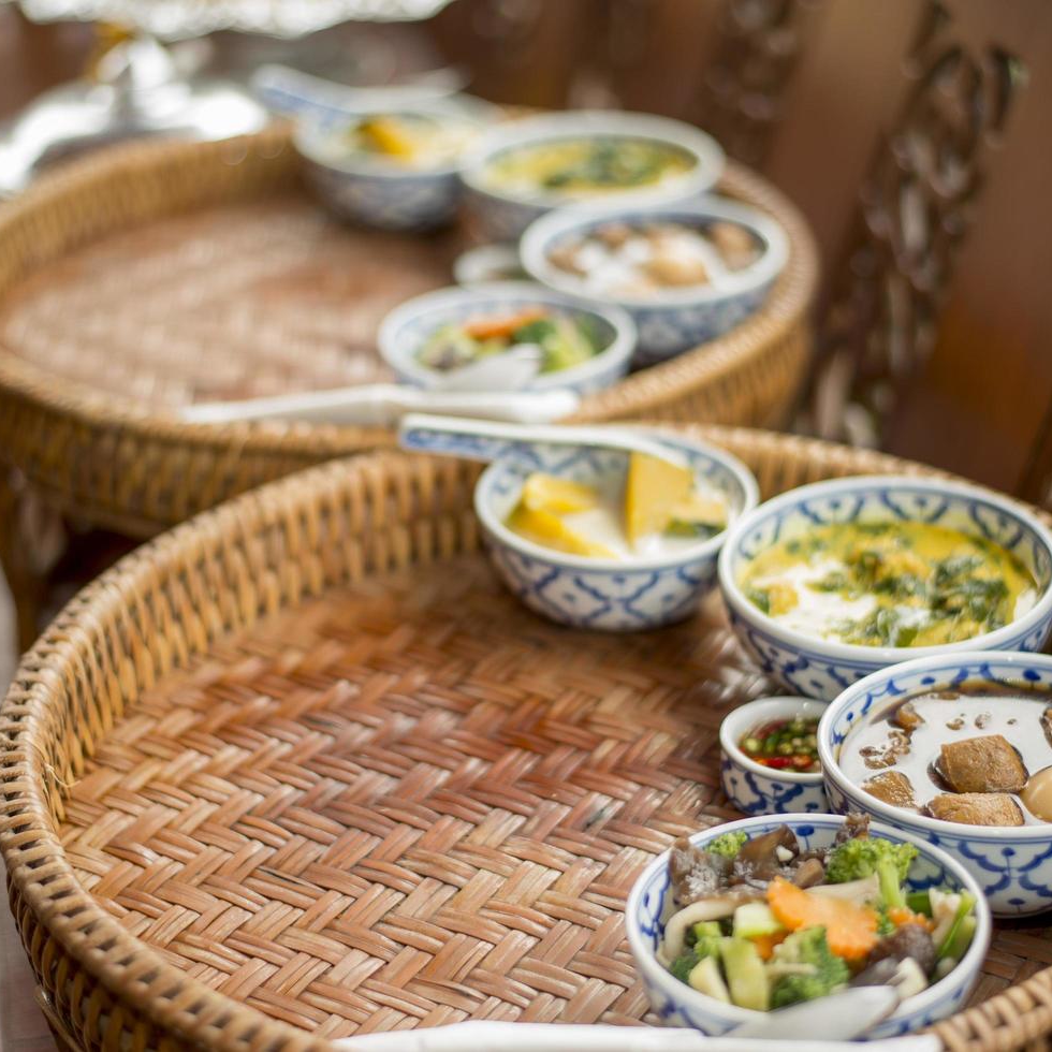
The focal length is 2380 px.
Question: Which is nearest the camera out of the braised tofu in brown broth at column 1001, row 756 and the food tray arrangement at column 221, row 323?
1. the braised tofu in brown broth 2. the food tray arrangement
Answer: 1.

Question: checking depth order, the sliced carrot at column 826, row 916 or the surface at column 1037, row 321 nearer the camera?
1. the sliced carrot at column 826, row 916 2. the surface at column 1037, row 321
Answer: 1.

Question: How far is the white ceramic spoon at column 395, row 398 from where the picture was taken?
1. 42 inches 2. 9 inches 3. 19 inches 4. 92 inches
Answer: 1.

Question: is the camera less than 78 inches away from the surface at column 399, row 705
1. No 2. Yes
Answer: 2.

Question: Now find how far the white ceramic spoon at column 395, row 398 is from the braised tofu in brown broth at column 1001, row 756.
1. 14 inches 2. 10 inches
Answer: 1.

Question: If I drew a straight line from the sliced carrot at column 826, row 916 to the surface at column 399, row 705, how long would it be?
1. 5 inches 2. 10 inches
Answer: 2.

